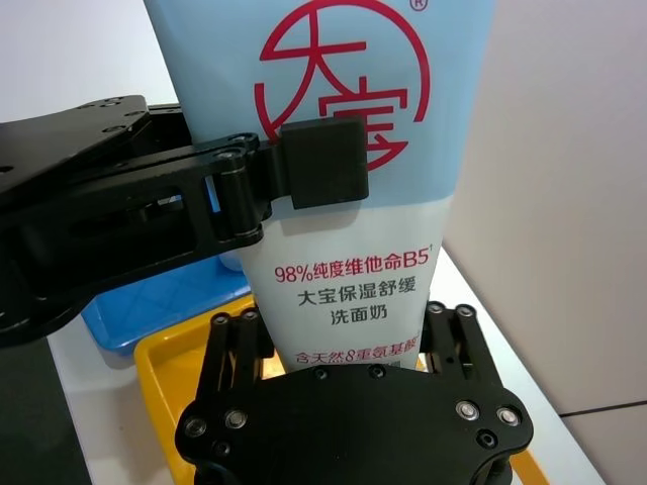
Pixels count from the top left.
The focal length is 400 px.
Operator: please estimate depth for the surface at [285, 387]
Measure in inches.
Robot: 4.6 in.
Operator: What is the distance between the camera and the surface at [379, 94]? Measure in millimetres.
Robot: 82 mm.
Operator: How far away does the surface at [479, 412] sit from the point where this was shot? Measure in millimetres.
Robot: 109 mm.
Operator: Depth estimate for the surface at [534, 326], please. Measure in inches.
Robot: 19.9 in.
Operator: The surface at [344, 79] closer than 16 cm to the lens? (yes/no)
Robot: Yes.
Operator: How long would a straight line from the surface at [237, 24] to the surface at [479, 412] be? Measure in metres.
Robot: 0.112 m.
